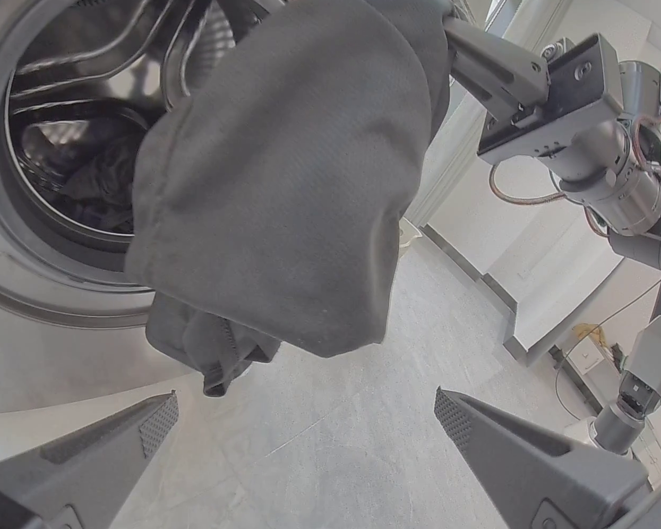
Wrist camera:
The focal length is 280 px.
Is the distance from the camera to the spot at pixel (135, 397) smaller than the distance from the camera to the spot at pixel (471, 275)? Yes.
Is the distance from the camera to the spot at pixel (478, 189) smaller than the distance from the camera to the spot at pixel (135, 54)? No.
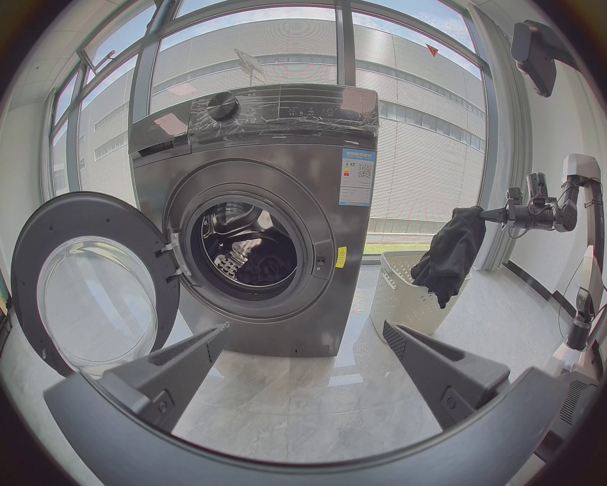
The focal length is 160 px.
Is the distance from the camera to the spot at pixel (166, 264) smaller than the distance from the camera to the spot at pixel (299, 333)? Yes.
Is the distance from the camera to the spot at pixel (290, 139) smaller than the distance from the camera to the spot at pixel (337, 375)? Yes.
